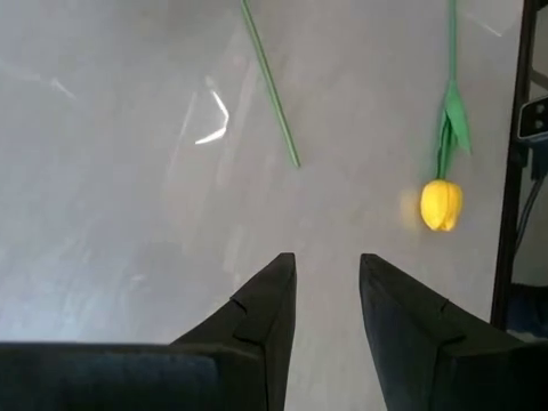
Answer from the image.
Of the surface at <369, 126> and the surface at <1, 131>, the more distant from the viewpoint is the surface at <369, 126>.
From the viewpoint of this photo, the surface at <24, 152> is 254 millimeters away.
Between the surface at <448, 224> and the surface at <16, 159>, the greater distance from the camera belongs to the surface at <448, 224>.
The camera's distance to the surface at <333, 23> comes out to 341 millimeters.
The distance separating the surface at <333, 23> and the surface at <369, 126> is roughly 102 millimeters.
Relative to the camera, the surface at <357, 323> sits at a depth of 309 millimeters.
